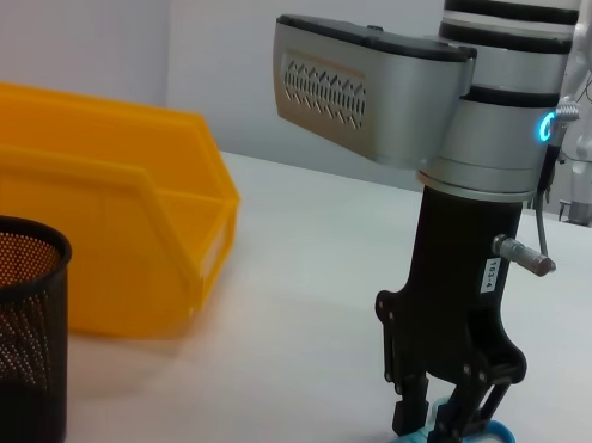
Is pixel (103,336) at a shallower depth than pixel (402,352)? no
Could you estimate how far pixel (264,50) is from the camera? 86.5 centimetres
Order pixel (510,441) and pixel (284,348) by distance to the camera: which is closest? pixel (510,441)
Could you estimate how far pixel (170,309) is from the camera? 44.9 centimetres
Say the depth of pixel (488,231). 31.2 centimetres
